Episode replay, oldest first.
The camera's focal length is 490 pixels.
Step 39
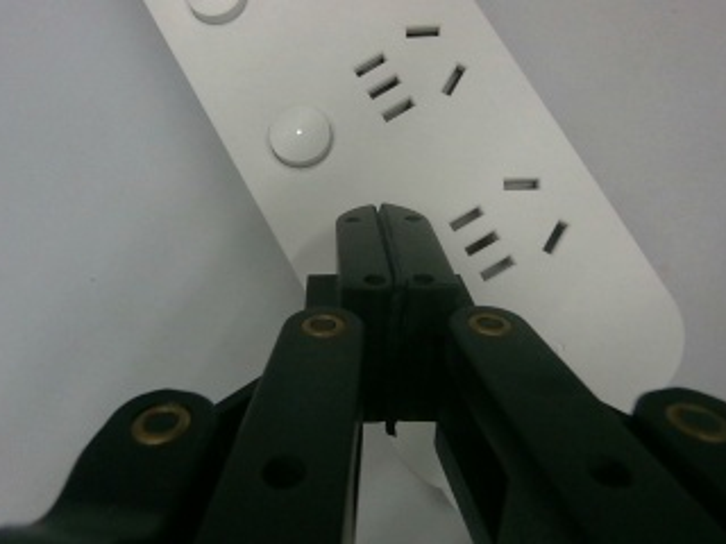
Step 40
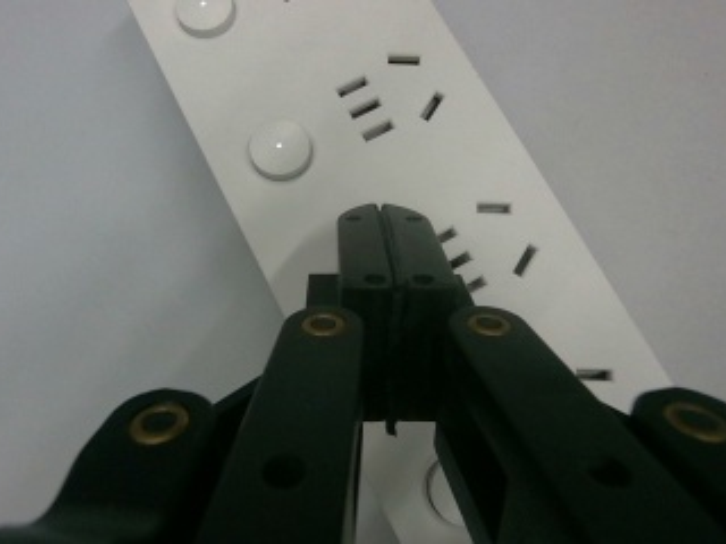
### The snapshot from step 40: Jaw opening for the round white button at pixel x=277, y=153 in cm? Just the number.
1.5

